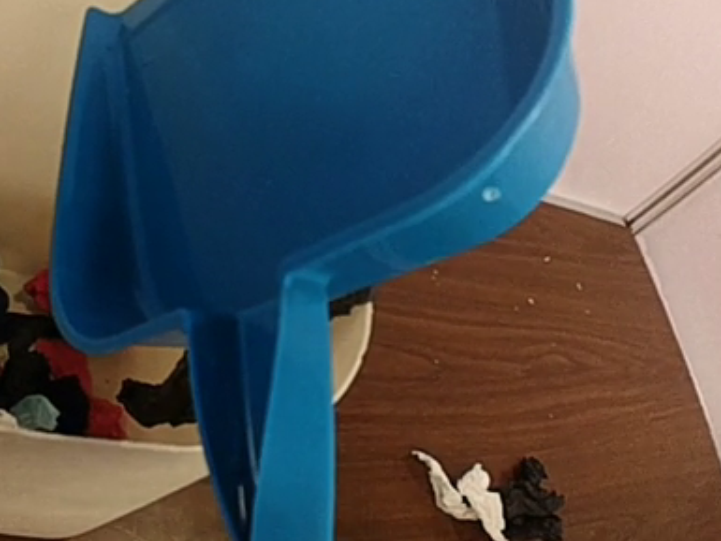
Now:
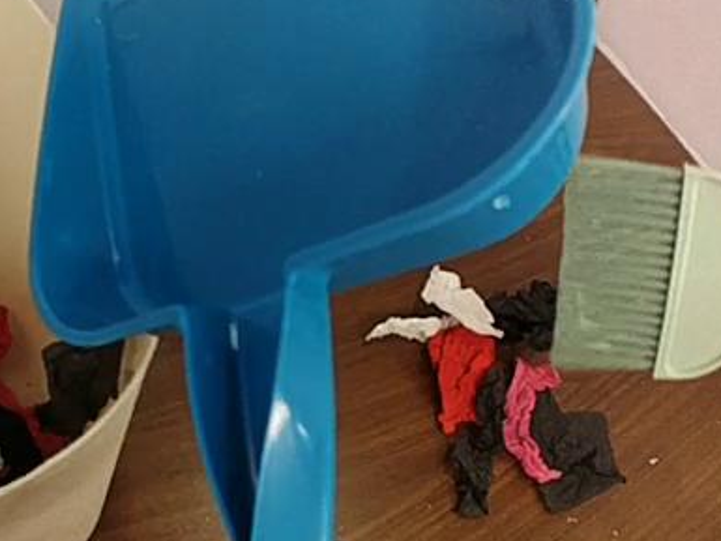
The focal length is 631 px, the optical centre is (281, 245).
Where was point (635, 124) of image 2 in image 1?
[658, 343]
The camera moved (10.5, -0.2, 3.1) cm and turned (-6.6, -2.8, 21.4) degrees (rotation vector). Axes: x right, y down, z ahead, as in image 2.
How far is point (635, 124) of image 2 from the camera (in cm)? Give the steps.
Same point in image 1: (658, 343)
Lens distortion: too large to triangulate
Estimated depth ≈ 68.7 cm
